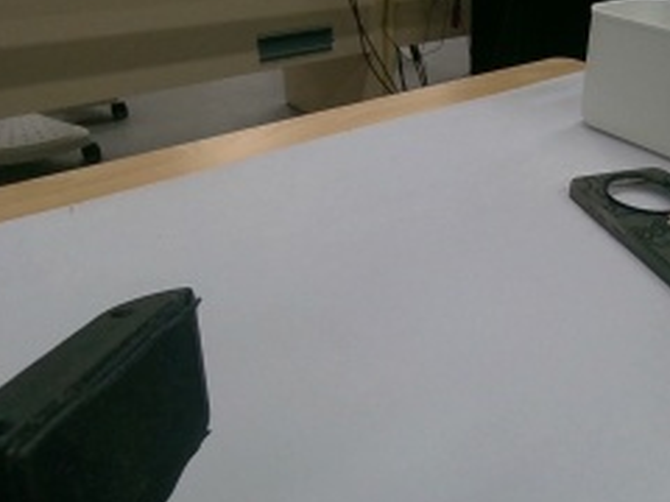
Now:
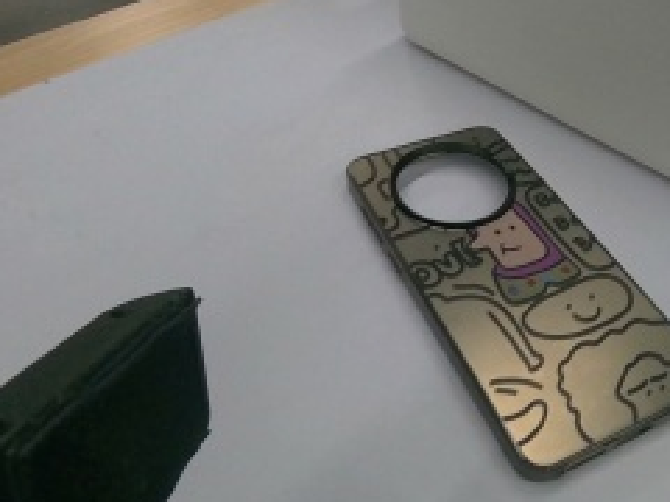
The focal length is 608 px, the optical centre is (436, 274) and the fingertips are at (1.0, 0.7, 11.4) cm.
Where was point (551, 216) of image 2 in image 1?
out of view
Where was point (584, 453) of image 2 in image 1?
out of view
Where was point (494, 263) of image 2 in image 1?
out of view
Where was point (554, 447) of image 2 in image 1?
out of view
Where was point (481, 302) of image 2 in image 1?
out of view
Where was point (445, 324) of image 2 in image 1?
[662, 257]
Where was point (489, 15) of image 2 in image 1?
[659, 99]
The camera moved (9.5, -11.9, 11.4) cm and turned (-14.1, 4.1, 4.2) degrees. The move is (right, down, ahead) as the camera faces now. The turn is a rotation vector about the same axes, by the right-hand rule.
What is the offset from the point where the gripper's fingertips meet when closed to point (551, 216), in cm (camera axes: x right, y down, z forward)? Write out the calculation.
Match in image 1: out of view, so can't triangulate
Depth: about 25.7 cm
Right of the camera = (x - centre x) * depth / focal length = (551 - 436) * 25.7 / 608 = 4.9 cm
Down from the camera = (y - centre y) * depth / focal length = (216 - 274) * 25.7 / 608 = -2.5 cm
Offset = (right, down, depth) - fingertips = (4.9, -2.5, 25.7) - (1.0, 0.7, 11.4) = (3.9, -3.2, 14.3) cm
Is that point where the fingertips would close? no
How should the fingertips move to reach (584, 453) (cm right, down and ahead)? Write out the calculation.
Match in image 1: out of view, so can't triangulate
Depth: about 19.1 cm
Right of the camera = (x - centre x) * depth / focal length = (584 - 436) * 19.1 / 608 = 4.6 cm
Down from the camera = (y - centre y) * depth / focal length = (453 - 274) * 19.1 / 608 = 5.6 cm
Offset = (right, down, depth) - fingertips = (4.6, 5.6, 19.1) - (1.0, 0.7, 11.4) = (3.6, 4.9, 7.7) cm
Is that point where the fingertips would close? no
